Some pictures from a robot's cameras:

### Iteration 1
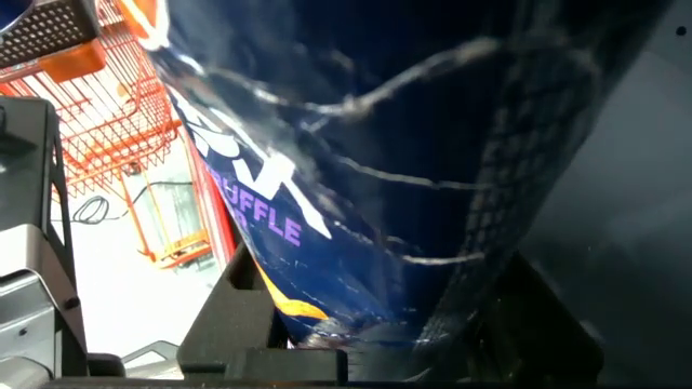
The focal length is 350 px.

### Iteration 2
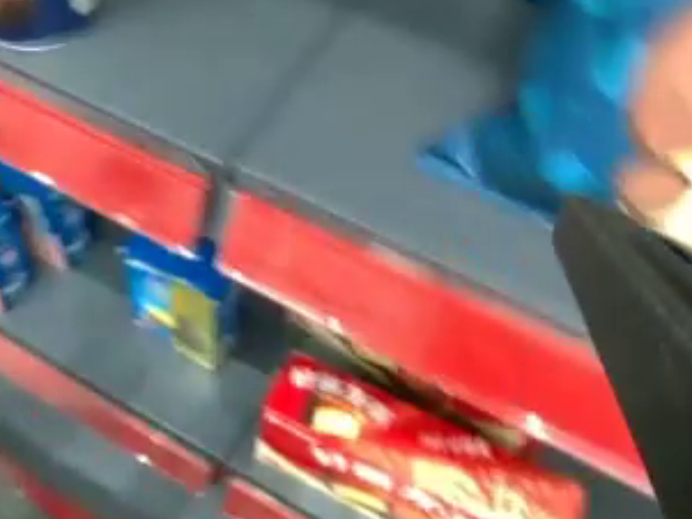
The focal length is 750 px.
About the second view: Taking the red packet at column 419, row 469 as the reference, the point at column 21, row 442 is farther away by 47.3 centimetres.
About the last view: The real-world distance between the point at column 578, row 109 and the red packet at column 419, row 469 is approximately 36.3 centimetres.
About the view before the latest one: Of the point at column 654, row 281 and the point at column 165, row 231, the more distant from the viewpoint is the point at column 165, row 231.
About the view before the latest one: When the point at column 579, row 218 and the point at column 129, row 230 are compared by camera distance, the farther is the point at column 129, row 230.
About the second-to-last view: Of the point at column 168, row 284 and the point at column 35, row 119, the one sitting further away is the point at column 168, row 284.
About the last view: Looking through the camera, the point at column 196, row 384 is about 71.5 centimetres away.
